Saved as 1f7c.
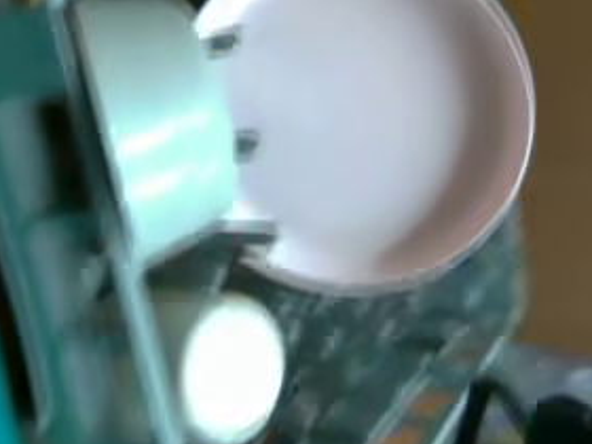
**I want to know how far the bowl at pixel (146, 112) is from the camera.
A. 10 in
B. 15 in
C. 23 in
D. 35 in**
A. 10 in

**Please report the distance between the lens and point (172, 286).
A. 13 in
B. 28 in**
A. 13 in

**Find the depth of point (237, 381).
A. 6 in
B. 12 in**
B. 12 in

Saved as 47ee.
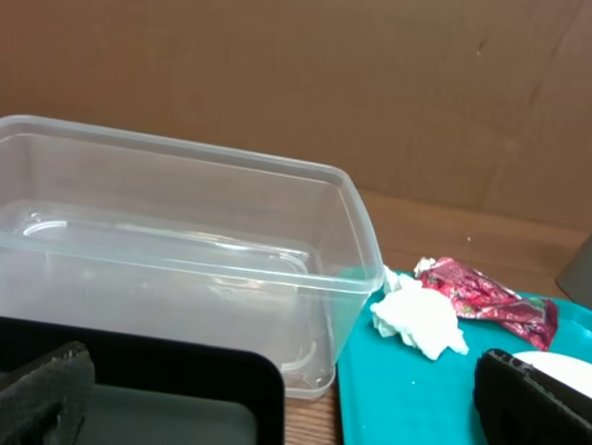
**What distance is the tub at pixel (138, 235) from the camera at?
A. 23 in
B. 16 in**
B. 16 in

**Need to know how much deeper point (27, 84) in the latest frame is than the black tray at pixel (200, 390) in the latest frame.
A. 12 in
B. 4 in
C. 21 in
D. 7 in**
A. 12 in

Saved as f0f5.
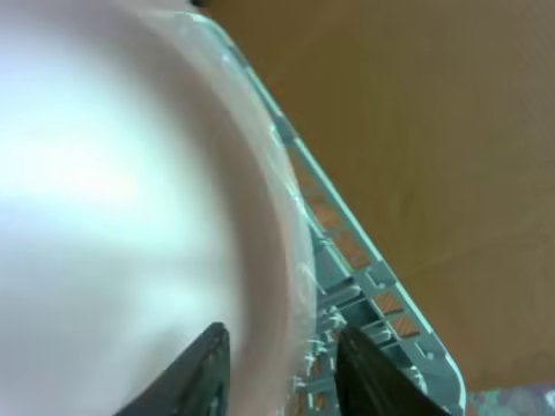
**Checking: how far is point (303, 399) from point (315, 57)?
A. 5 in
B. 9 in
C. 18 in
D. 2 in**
C. 18 in

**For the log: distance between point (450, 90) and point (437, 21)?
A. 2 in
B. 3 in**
B. 3 in

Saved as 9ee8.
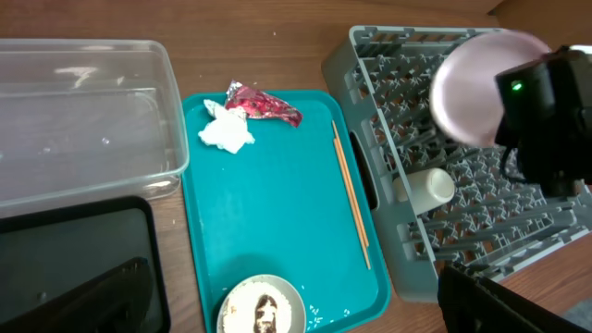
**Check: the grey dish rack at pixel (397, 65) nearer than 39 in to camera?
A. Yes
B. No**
A. Yes

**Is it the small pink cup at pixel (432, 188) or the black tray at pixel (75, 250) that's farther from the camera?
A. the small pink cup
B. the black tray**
A. the small pink cup

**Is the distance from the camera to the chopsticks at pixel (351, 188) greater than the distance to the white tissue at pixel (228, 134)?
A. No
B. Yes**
B. Yes

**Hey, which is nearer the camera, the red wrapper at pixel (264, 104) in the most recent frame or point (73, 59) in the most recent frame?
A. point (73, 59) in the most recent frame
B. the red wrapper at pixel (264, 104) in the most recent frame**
A. point (73, 59) in the most recent frame

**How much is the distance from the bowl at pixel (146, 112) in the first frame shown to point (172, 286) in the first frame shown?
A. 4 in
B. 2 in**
A. 4 in

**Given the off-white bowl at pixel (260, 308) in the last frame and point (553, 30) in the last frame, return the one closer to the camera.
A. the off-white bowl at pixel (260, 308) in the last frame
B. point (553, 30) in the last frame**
A. the off-white bowl at pixel (260, 308) in the last frame

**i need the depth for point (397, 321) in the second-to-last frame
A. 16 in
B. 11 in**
A. 16 in

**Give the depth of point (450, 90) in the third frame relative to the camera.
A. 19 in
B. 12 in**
A. 19 in

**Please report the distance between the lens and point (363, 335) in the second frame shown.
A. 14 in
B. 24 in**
A. 14 in

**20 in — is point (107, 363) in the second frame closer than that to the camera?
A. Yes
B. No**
A. Yes

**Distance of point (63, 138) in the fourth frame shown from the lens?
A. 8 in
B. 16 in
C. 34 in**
B. 16 in

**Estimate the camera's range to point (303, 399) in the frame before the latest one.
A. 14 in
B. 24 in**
A. 14 in

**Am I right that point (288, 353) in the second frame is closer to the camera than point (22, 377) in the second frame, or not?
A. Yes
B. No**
B. No

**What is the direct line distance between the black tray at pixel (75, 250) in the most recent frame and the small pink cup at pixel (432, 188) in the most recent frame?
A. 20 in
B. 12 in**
A. 20 in

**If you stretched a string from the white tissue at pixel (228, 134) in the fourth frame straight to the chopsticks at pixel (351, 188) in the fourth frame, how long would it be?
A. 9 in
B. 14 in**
A. 9 in

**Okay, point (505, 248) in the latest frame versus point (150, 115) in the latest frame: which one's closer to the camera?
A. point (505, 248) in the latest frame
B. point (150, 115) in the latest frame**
B. point (150, 115) in the latest frame

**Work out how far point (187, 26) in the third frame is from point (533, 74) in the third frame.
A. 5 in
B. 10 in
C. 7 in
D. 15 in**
D. 15 in

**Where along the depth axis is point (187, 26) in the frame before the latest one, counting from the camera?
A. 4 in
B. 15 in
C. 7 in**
B. 15 in

